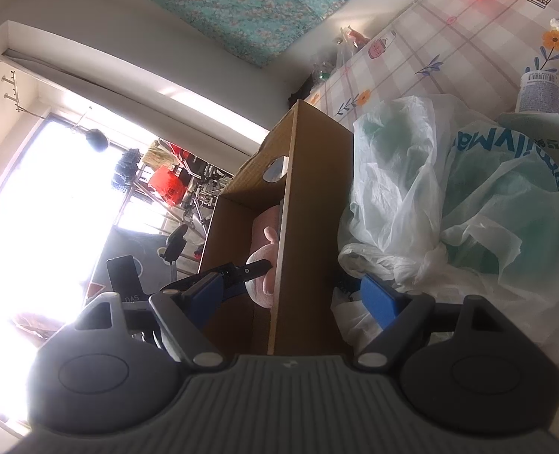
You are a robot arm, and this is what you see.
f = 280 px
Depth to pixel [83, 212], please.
Around 105.3 in.

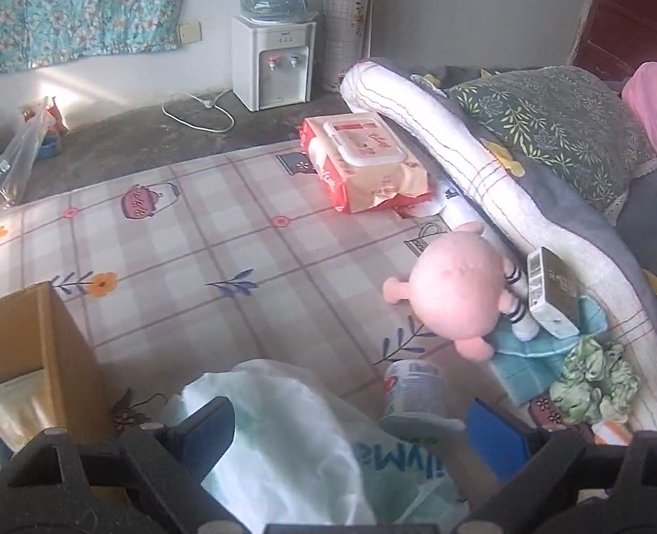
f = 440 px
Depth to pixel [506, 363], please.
Around 14.5 in.

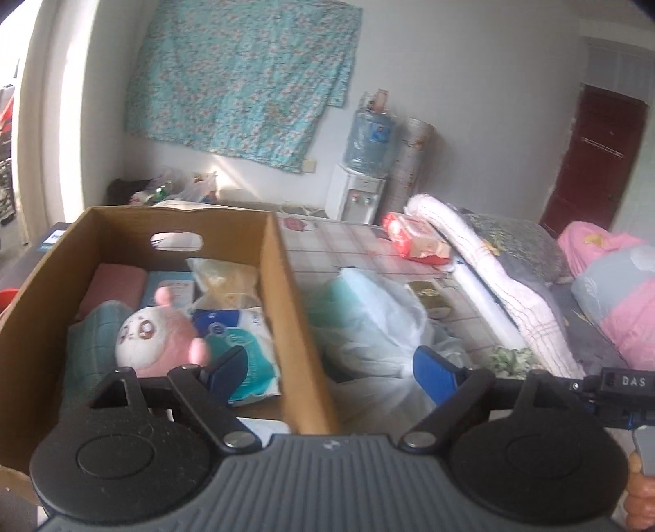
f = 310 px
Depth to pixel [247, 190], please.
Around 74.9 in.

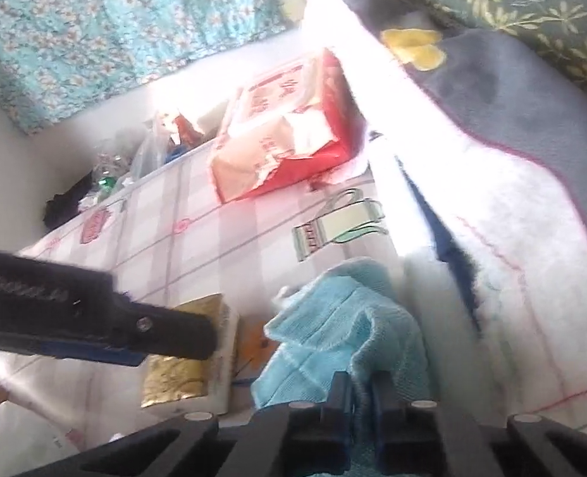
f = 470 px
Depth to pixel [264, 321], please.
Around 11.7 in.

